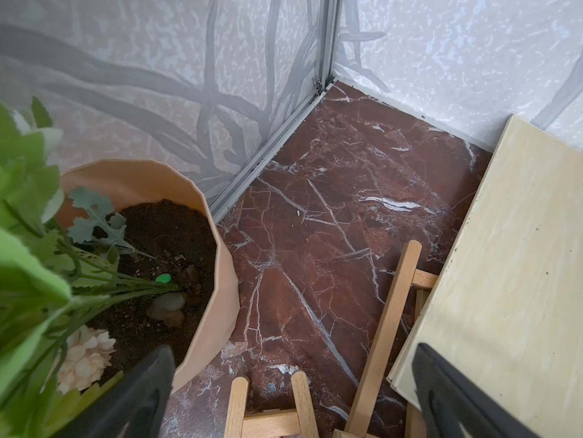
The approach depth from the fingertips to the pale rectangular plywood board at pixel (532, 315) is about 15 cm.
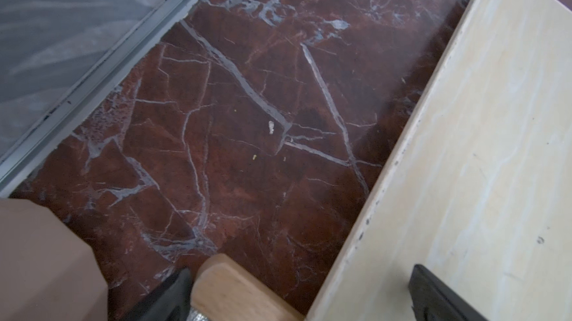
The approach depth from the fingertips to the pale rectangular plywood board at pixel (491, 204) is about 3 cm.
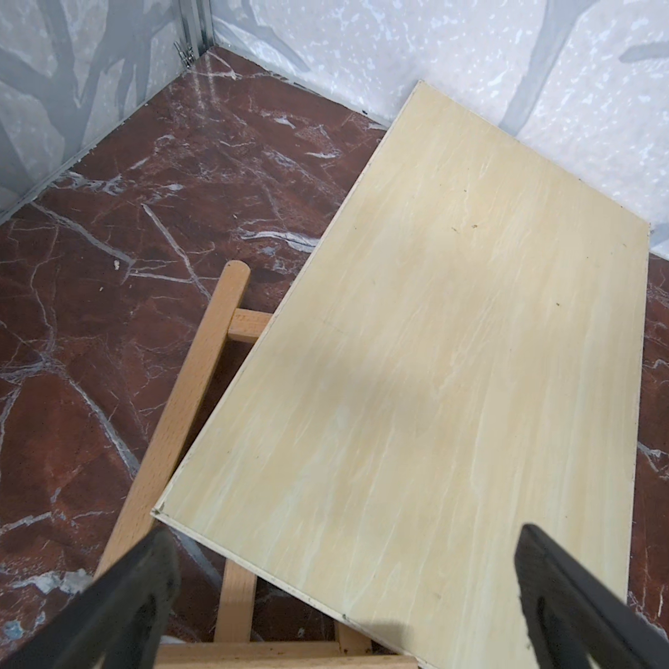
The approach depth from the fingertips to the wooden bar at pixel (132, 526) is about 8 cm.
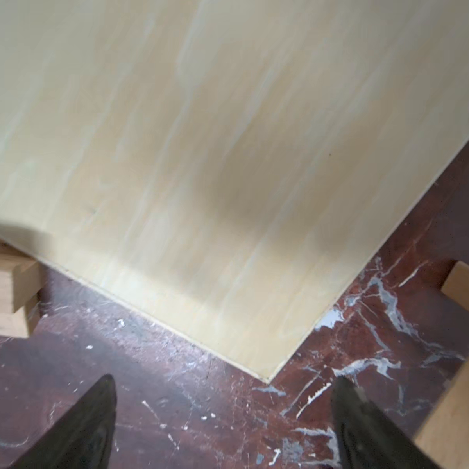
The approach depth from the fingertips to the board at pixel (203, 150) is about 6 cm.
